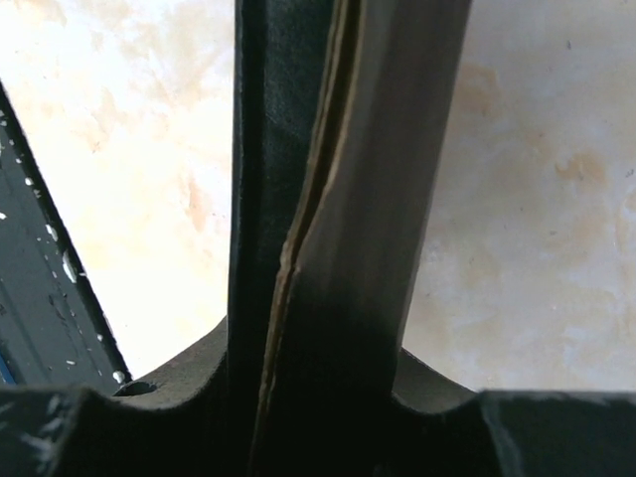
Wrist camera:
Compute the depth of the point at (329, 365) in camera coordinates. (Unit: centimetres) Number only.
6.1

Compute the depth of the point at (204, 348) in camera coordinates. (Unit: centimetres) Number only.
9.3

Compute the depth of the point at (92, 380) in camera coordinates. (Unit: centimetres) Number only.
21.2

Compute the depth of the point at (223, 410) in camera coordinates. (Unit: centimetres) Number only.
7.3

